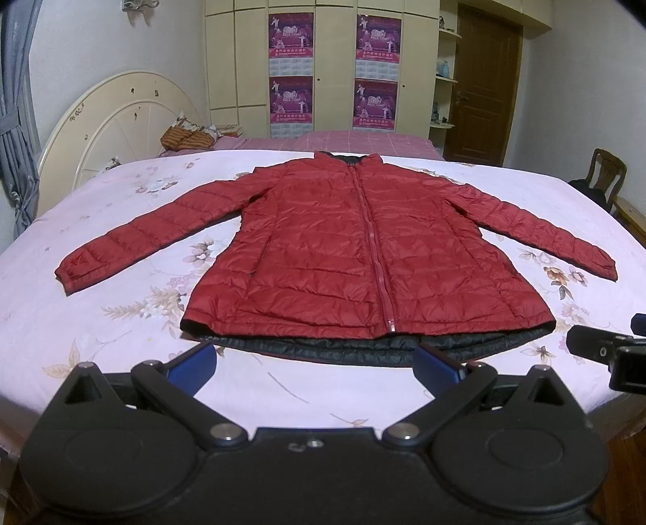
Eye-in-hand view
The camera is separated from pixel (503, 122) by 105.7 inches.
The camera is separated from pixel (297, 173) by 26.5 inches.
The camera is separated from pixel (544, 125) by 87.2 inches.
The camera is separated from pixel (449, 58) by 90.2 inches.
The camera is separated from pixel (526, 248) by 19.3 inches.
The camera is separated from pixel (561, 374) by 10.5 inches.
